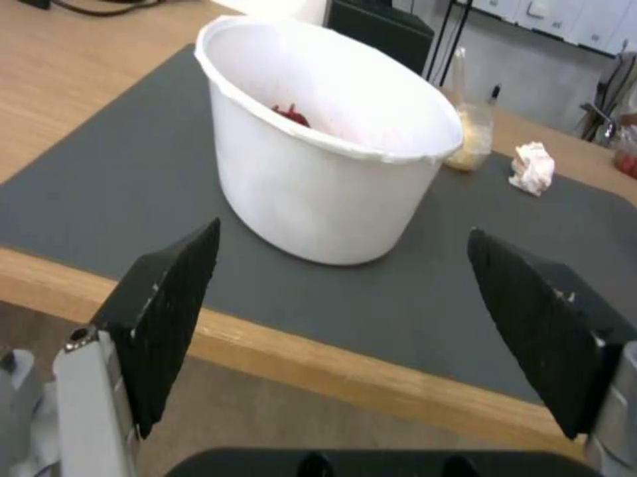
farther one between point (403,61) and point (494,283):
Point (403,61)
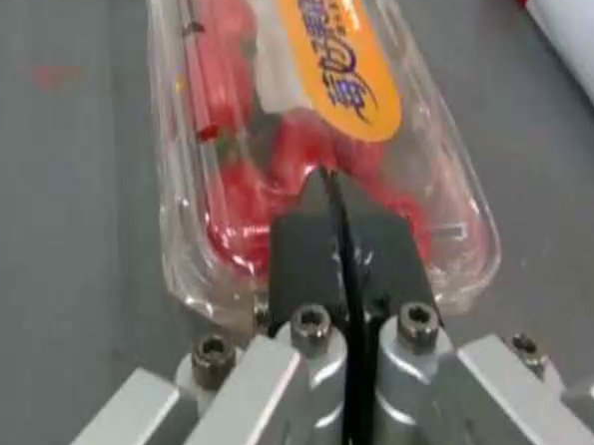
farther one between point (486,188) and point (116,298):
Point (486,188)
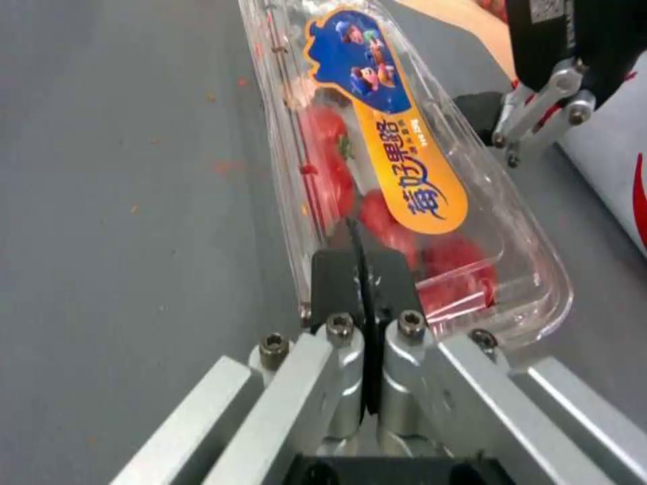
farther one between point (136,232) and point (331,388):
Point (136,232)
